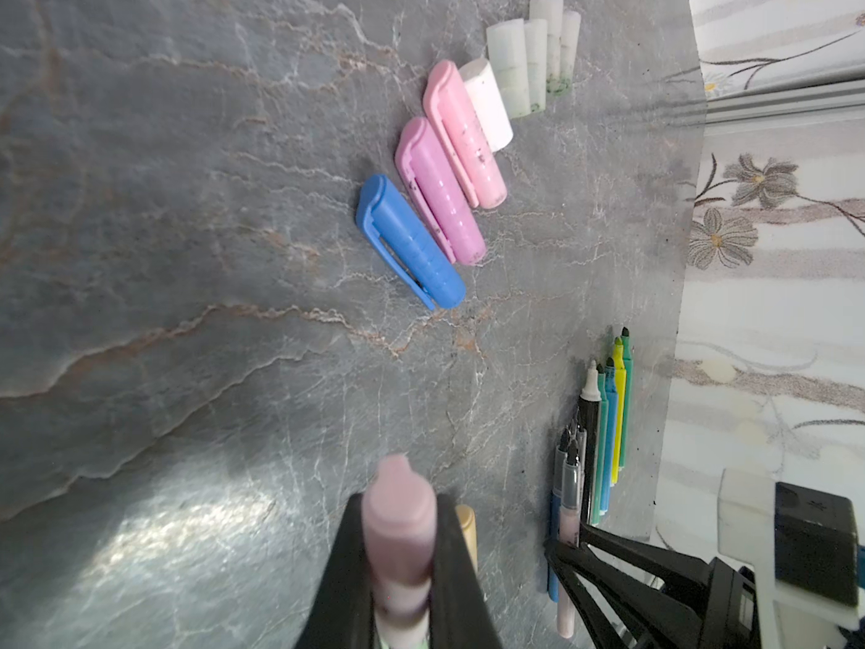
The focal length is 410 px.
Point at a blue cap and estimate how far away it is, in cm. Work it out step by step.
Pixel: (386, 220)
Edge pixels: (386, 261), (427, 230)
Apparent span = √((427 − 386)² + (261 − 230)²) = 51 px
Actual span ≈ 1.7 cm
Distance from the camera = focal length × actual span ÷ apparent span = 410 × 1.7 ÷ 51 = 13.7 cm
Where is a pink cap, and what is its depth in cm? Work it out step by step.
Pixel: (448, 107)
Edge pixels: (432, 69), (490, 208)
Apparent span = √((490 − 432)² + (208 − 69)²) = 151 px
Actual span ≈ 5.7 cm
Distance from the camera = focal length × actual span ÷ apparent span = 410 × 5.7 ÷ 151 = 15.5 cm
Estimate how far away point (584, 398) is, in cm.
30.6
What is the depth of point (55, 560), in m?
0.081
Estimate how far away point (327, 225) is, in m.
0.123
